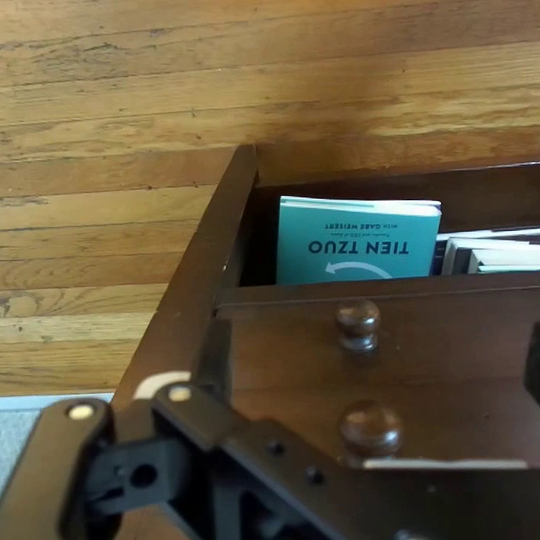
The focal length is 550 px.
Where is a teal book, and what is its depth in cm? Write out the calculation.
Pixel: (359, 240)
Edge pixels: (277, 240), (435, 245)
Size in the image = √((435 - 277)² + (245 - 240)²) = 158 px
True size ≈ 16.3 cm
Depth = focal length × true size / size in the image = 550 × 16.3 / 158 = 56.7 cm
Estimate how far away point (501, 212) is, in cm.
60.9
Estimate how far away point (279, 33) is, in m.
0.704
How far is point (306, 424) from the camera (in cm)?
26.4
